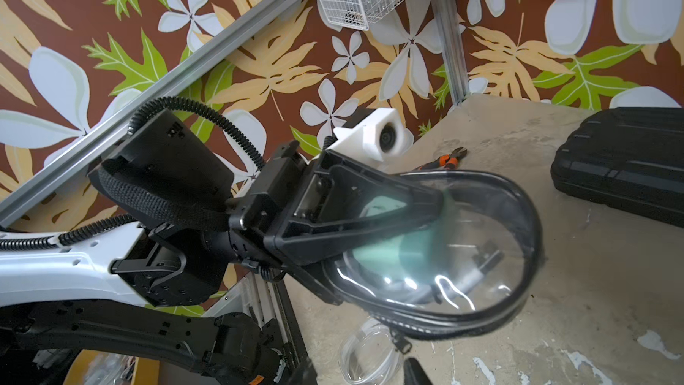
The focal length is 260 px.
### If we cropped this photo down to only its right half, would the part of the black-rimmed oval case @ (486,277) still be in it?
yes

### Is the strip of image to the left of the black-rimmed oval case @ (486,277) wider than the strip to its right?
yes

